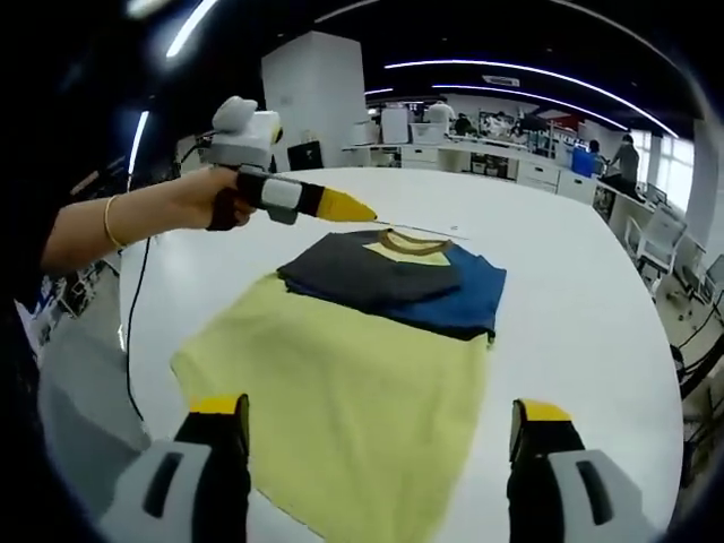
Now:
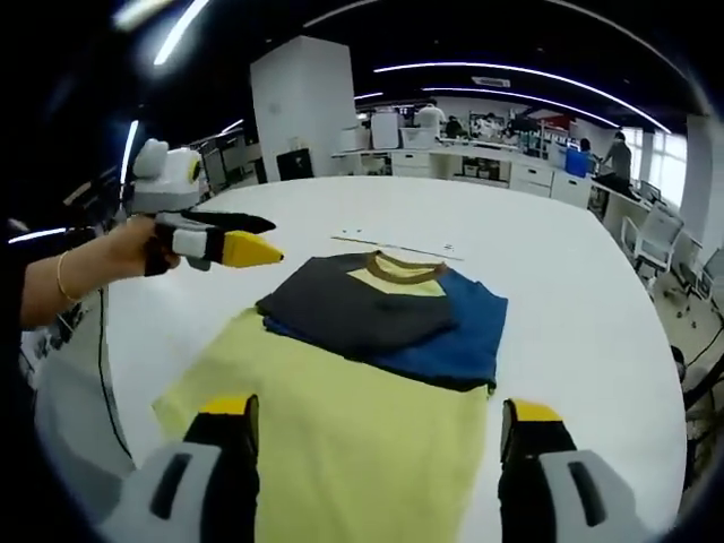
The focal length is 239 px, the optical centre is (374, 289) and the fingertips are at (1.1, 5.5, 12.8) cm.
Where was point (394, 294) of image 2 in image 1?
[404, 262]
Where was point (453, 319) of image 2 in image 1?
[457, 283]
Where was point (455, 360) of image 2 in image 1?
[459, 314]
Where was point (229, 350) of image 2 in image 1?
[252, 306]
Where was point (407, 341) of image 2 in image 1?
[417, 298]
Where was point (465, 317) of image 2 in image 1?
[468, 282]
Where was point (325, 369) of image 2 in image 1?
[343, 320]
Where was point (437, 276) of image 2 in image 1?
[443, 250]
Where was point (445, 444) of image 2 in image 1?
[450, 382]
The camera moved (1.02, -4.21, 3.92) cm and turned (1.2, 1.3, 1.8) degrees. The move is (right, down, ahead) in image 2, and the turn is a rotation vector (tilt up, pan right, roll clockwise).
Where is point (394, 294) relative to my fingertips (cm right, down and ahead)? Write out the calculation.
Match in image 1: (404, 262)
Lens distortion: small
Without the rotation = (404, 262) rotated by (-1.2, -1.3, -1.8) degrees = (398, 266)
Shift in y = 266 - 294 = -28 px
Pixels from centre = 266 - 289 = -23 px
Depth = (focal length × move down - pixels from centre × move ahead) / shift = (239 × (-4.21) - (-23) × 3.92) / (-28) = (-1006.19 - (-90.16)) / (-28) = -916.03 / (-28) = 32.7 cm
Right of the camera = (x - centre x) × depth / focal length = (394 - 374) × 32.7 / 239 = 2.7 cm
Down from the camera = (y - centre y) × depth / focal length = (294 - 289) × 32.7 / 239 = 0.7 cm
Offset = (right, down, depth) - fingertips = (2.7, 0.7, 32.7) - (1.1, 5.5, 12.8) = (1.6, -4.8, 19.9) cm
Would the fingertips close on that exact spot? no
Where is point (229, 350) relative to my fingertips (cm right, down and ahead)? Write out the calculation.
Match in image 1: (252, 306)
Lens distortion: too large to triangulate
Depth by eye ≈ 27.5 cm
Right of the camera ≈ -19.9 cm
Down from the camera ≈ 8.3 cm
Offset = (right, down, depth) - fingertips = (-19.9, 8.3, 27.5) - (1.1, 5.5, 12.8) = (-21.0, 2.8, 14.7) cm
Would the fingertips close on that exact spot? no
